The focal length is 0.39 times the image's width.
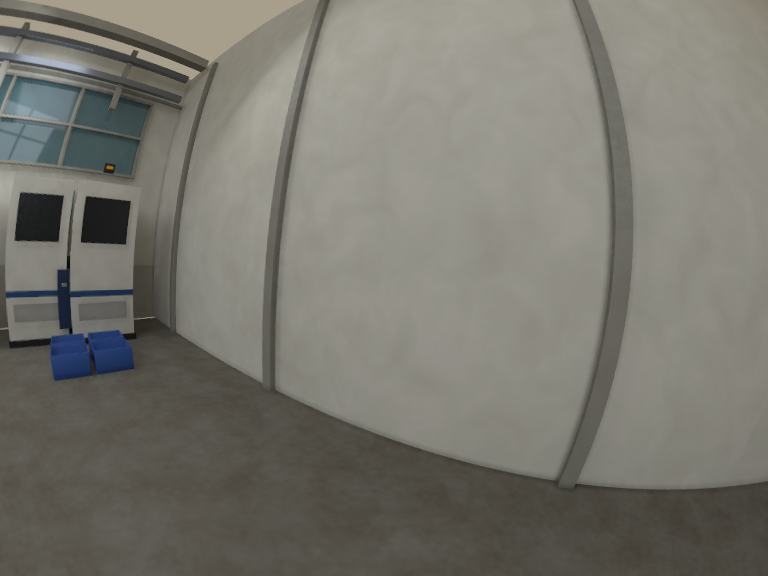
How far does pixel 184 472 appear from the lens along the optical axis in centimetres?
106.2

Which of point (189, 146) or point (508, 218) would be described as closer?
point (508, 218)

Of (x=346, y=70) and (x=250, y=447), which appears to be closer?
(x=250, y=447)

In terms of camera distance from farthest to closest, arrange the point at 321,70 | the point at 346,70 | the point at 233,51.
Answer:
the point at 233,51
the point at 321,70
the point at 346,70

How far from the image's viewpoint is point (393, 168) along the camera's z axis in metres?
1.716

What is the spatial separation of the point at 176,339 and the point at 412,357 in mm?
3106

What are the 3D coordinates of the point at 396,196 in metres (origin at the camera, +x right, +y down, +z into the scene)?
(0.075, -0.548, 1.712)

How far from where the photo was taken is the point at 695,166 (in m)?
0.843

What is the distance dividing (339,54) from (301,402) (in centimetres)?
287.8

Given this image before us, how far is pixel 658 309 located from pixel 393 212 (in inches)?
62.62

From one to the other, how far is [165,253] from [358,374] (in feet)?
11.838

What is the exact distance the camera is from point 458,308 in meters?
1.552

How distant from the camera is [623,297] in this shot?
42.57 inches

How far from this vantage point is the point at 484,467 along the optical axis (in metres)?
1.461

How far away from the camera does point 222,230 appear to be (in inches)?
103.79

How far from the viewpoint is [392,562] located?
795mm

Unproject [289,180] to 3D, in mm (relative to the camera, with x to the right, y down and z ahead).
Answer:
(-747, -849, 2151)

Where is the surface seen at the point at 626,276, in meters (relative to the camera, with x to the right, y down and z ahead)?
(1.149, -0.055, 1.072)

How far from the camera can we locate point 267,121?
2322 millimetres

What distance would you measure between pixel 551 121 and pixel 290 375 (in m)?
2.476

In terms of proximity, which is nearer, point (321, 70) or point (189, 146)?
point (321, 70)

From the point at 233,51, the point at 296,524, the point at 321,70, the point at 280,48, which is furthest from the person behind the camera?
the point at 233,51

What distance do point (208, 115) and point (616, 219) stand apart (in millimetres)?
4395
